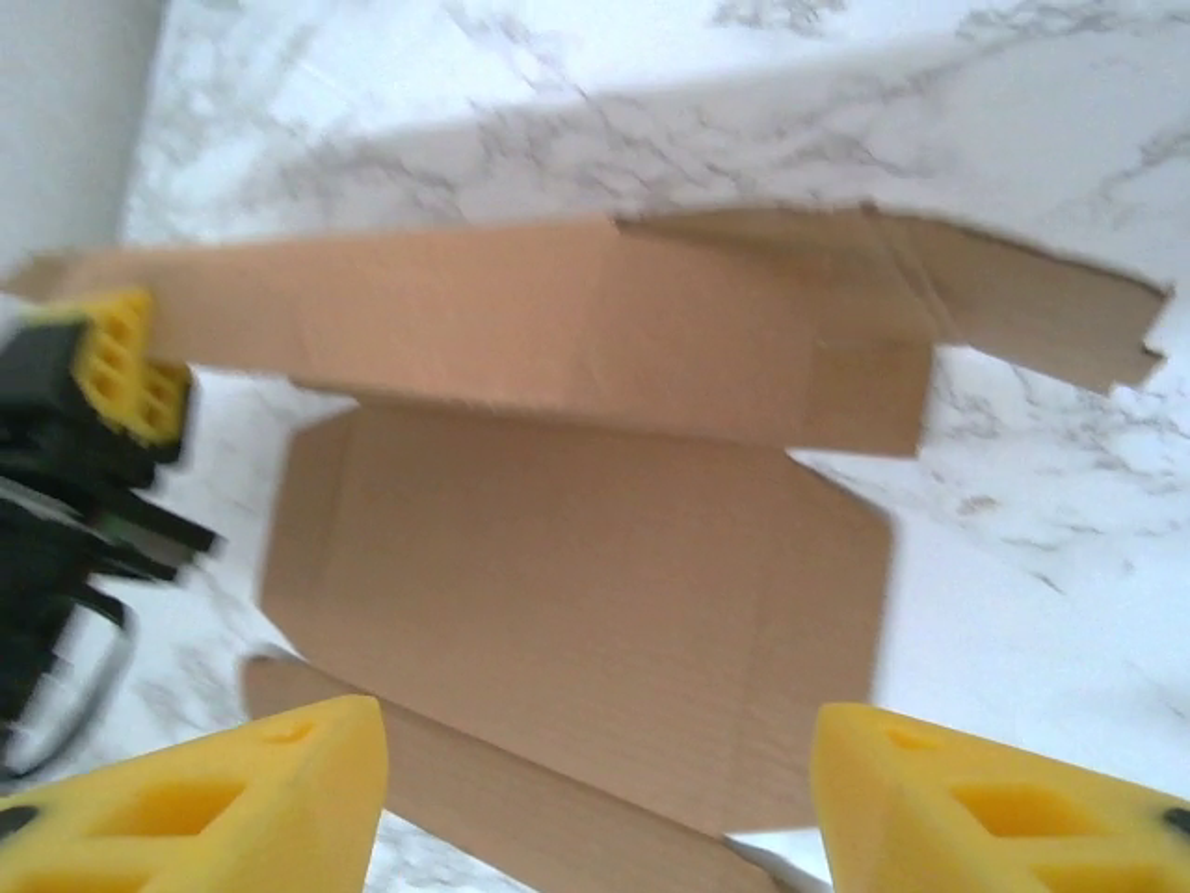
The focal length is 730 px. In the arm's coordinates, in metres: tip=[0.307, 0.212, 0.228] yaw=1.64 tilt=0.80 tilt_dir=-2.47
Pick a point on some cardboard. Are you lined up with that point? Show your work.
Cardboard: pixel (577, 577)
Spot straight below the gripper: (892, 650)
Offset right in the image ≈ -0.139 m
Offset up in the image ≈ 0.031 m
Image right, in the arm's axes = (cos(yaw), sin(yaw)) = (cos(1.64), sin(1.64)) = (-0.069, 0.998)
Image up, in the arm's axes = (-sin(yaw), cos(yaw)) = (-0.998, -0.069)
Move = offset right × image right + offset up × image up = -0.139 × (-0.069, 0.998) + 0.031 × (-0.998, -0.069) = (-0.021, -0.141) m
Goal = tip + move = (0.307, 0.212) + (-0.021, -0.141) = (0.286, 0.071) m
Length of the move = √((-0.021)² + (-0.141)²) = 0.143 m
Lined up (within 0.02 m)? 0.143 ≥ 0.02, so no
